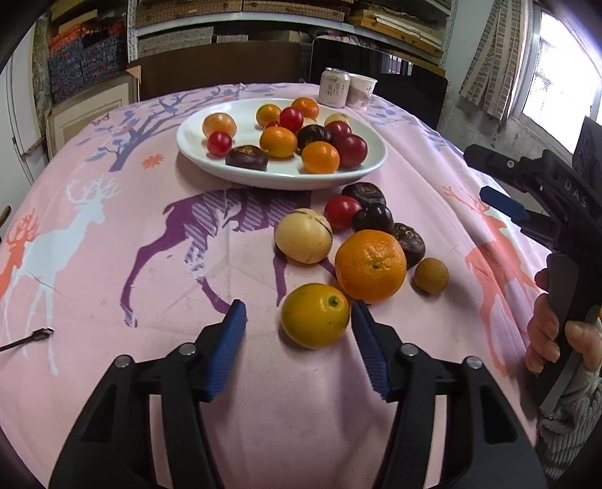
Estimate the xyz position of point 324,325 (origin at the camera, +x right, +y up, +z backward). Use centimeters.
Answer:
(1.3, -3.8, -10.9)

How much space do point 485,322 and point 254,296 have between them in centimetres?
19.5

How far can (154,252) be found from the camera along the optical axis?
0.158 meters

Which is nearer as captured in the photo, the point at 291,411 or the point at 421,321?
the point at 291,411

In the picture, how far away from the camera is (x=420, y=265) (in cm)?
16.1

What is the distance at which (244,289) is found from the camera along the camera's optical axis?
0.150 m

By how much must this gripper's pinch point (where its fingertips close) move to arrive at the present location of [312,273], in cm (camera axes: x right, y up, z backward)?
(1.1, 1.7, -3.5)

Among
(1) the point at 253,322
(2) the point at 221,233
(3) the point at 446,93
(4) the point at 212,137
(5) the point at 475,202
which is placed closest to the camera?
(1) the point at 253,322

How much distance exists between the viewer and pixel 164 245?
16.4cm

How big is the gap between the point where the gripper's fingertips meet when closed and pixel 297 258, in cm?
4.0

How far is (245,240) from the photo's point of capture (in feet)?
0.582

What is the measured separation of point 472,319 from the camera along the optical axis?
14.6 cm

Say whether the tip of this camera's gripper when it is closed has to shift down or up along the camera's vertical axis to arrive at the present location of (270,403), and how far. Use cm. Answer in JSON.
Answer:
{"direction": "down", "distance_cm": 4.9}

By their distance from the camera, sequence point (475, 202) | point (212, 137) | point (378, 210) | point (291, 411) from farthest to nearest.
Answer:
point (475, 202), point (212, 137), point (378, 210), point (291, 411)

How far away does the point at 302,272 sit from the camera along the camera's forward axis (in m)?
0.165

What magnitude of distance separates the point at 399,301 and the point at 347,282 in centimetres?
5.2

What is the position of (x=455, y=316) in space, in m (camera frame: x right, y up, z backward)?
(0.126, -0.055, -0.148)

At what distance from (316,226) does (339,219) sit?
0.037 metres

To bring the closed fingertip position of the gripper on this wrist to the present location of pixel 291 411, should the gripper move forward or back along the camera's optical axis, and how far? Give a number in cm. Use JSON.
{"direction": "back", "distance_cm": 2.8}

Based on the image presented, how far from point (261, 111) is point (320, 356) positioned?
30.4 cm

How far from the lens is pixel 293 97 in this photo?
459mm

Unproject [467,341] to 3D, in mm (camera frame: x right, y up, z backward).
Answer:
(132, -72, -133)

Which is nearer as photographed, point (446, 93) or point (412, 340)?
point (412, 340)

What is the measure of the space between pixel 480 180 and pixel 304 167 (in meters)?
0.344

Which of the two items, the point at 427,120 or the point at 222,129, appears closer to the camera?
the point at 222,129

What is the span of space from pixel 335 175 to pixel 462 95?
1.630m

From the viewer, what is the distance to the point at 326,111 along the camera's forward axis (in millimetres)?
330
